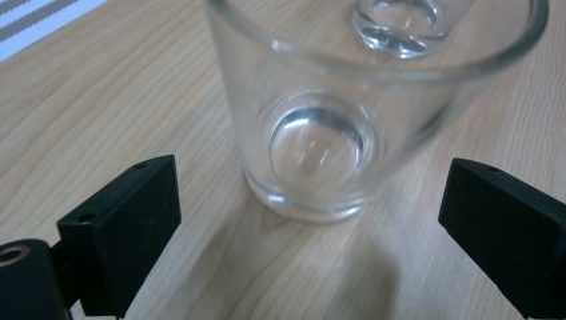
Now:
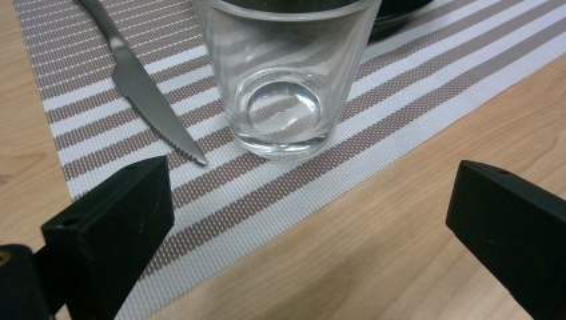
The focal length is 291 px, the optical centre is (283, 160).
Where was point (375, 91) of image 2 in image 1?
out of view
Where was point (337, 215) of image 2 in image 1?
[51, 46]
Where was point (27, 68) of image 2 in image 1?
out of view
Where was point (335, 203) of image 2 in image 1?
[51, 39]
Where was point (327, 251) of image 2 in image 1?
[42, 69]
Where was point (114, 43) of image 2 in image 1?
out of view
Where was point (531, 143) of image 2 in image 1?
out of view
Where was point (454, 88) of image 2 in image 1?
out of view
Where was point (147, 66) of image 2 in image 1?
out of view
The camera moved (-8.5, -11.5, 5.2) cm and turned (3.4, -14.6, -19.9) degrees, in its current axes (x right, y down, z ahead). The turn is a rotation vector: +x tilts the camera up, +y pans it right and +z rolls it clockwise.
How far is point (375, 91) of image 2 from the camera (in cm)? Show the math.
Same point in image 1: out of view, so can't triangulate
Depth ≈ 18.9 cm
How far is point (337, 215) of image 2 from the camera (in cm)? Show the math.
Same point in image 1: (51, 46)
Lens distortion: small
Corrected for the turn = (51, 46) rotated by (-3.4, 14.6, 19.9) degrees = (196, 29)
Parallax in y = 29 − 215 = -186 px
Pixels from centre = 29 − 160 = -131 px
Depth = (focal length × move down − pixels from centre × move ahead) ÷ parallax = (291 × (-11.5) − (-131) × 5.2) ÷ (-186) = (-3346.5 − (-681.2)) ÷ (-186) = -2665.3 ÷ (-186) = 14.3 cm
